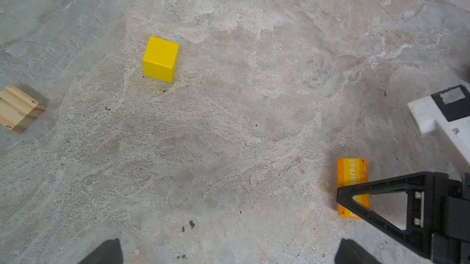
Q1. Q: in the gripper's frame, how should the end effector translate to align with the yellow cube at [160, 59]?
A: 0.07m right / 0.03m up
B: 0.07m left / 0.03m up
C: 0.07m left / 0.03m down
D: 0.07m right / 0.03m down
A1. B

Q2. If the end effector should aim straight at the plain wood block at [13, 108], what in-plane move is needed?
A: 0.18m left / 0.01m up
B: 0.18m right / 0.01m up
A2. A

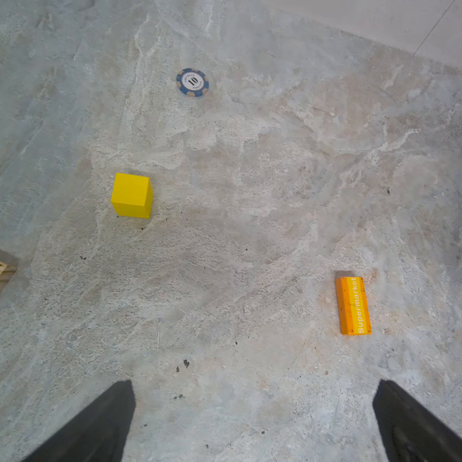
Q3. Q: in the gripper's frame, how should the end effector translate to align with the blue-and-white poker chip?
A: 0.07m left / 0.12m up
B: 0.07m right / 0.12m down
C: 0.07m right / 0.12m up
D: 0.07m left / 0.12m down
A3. A

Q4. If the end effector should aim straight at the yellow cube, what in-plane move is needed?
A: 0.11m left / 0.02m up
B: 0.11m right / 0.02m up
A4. A

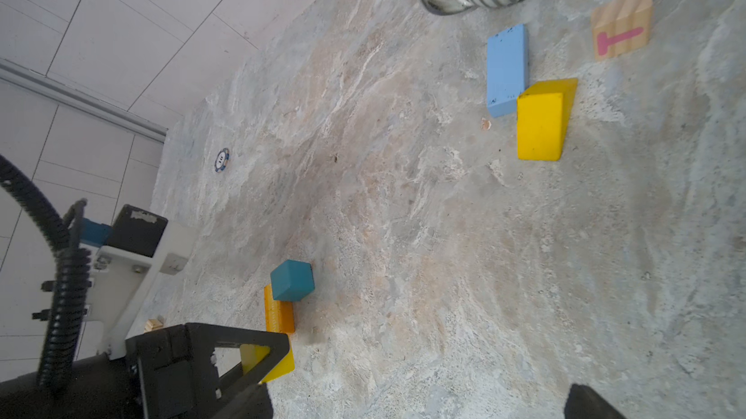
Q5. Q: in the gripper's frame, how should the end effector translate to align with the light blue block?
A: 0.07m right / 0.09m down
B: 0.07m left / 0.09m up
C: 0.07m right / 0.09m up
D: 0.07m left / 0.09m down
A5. C

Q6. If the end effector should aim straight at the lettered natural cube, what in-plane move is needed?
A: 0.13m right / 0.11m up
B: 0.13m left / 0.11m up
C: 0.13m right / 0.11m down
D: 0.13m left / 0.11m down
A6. A

